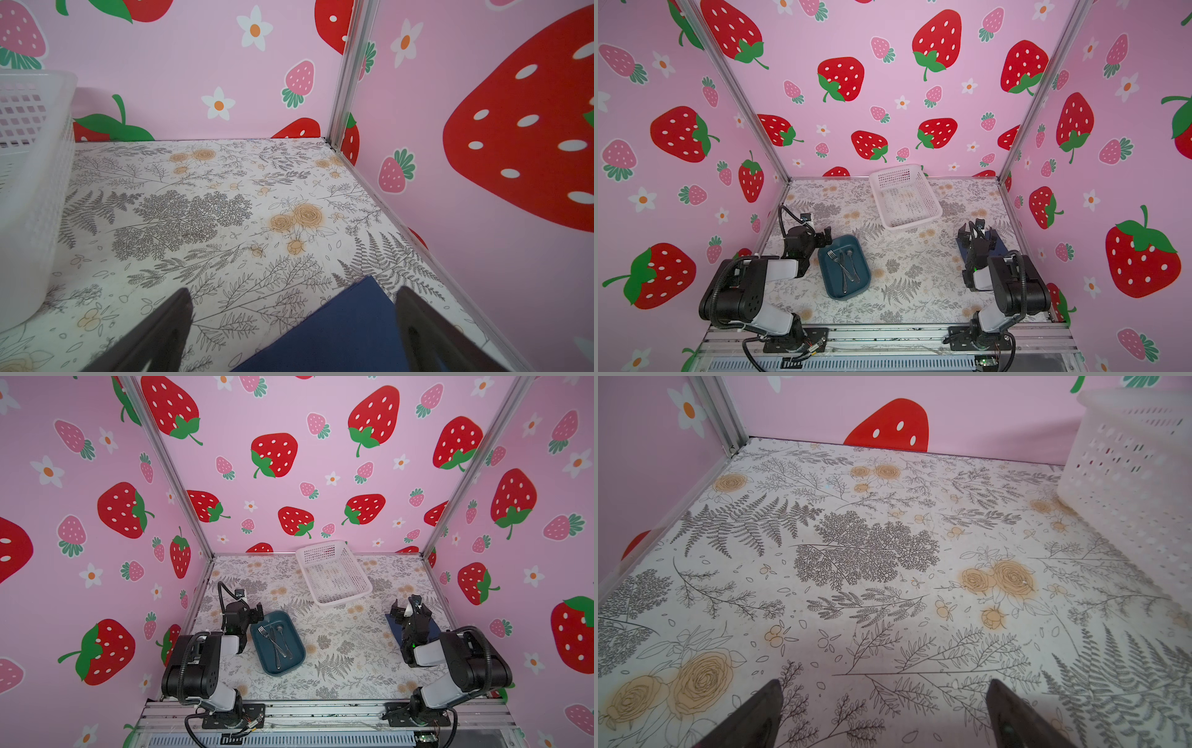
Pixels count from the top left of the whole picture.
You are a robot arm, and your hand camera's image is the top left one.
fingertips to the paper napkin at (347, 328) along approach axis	5.0 centimeters
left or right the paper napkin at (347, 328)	right
